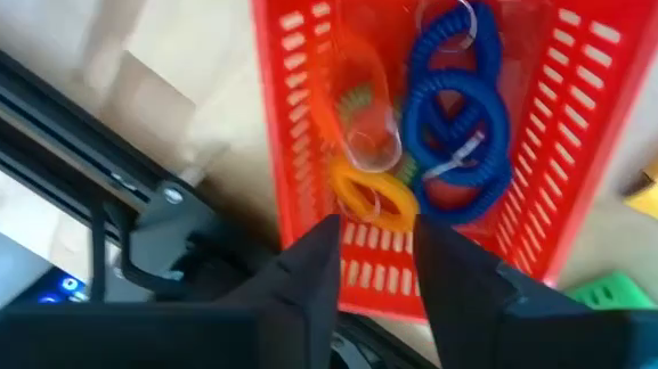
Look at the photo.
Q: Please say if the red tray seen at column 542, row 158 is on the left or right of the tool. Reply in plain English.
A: The red tray seen at column 542, row 158 lies to the gripper's right.
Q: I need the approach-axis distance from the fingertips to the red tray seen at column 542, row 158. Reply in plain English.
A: Ignoring sideways offset, the red tray seen at column 542, row 158 is ahead of the fingertips along the tool axis by 4.4 cm.
